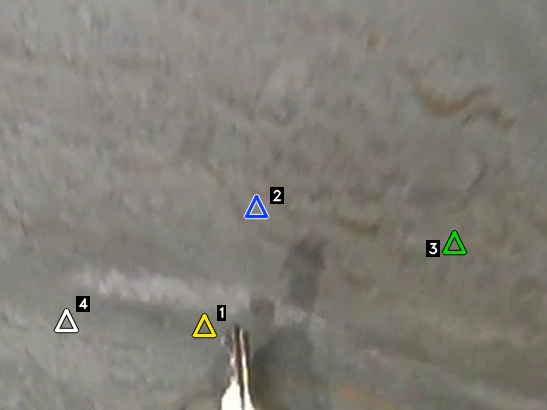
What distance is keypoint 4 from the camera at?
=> About 5.3 in
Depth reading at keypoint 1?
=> About 4.9 in
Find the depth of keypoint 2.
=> About 4.6 in
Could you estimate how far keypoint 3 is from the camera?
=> About 4.3 in
